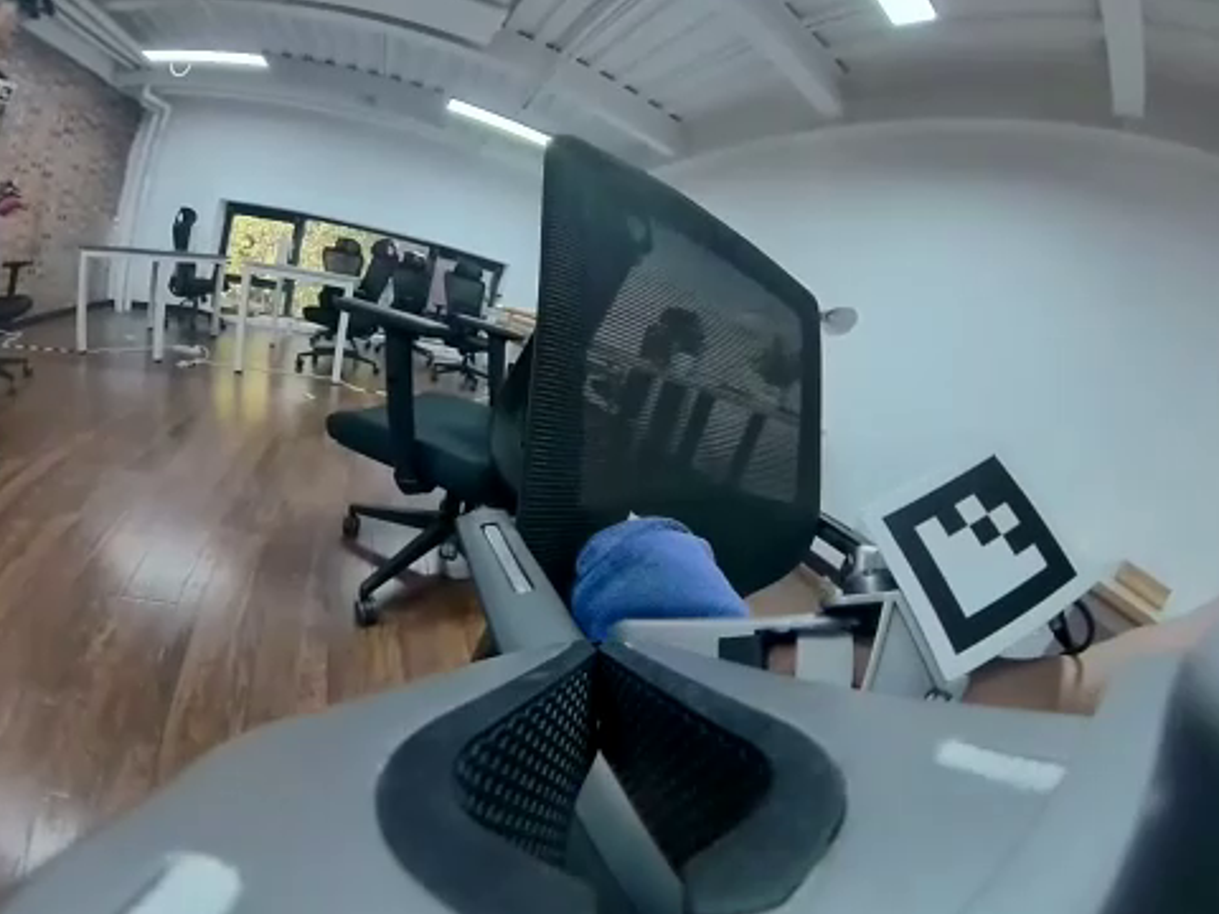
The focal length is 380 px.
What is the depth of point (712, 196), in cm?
278.3
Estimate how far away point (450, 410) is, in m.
1.11
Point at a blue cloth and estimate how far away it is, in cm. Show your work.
Position in the image: (641, 567)
Edges: (575, 587), (715, 562)
Span in the image = √((715 − 575)² + (587 − 562)²) = 142 px
True span ≈ 7.7 cm
Depth = focal length × true span ÷ span in the image = 380 × 7.7 ÷ 142 = 20.6 cm
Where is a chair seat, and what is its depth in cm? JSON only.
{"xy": [453, 430], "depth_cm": 94.6}
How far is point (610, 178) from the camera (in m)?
0.32
